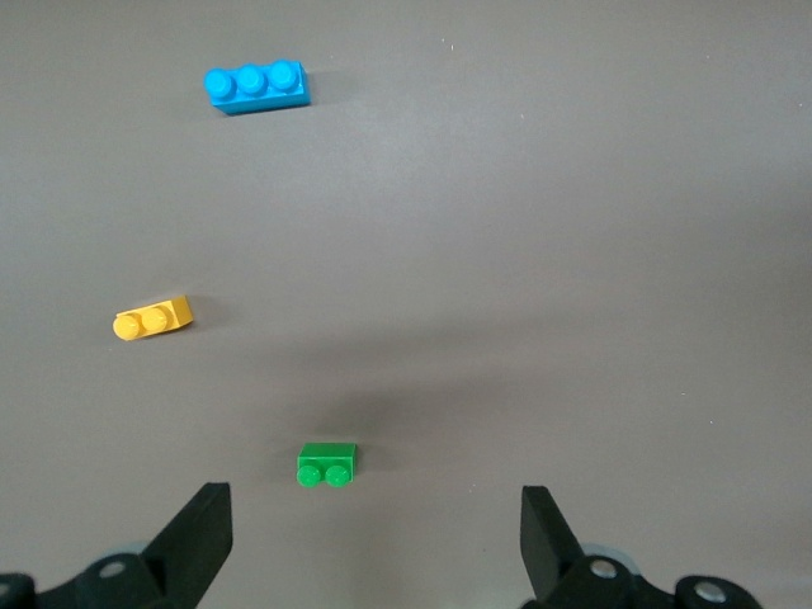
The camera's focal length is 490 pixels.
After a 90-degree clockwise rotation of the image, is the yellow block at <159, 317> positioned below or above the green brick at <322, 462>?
above
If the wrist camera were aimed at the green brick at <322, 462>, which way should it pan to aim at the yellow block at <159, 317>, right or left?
left
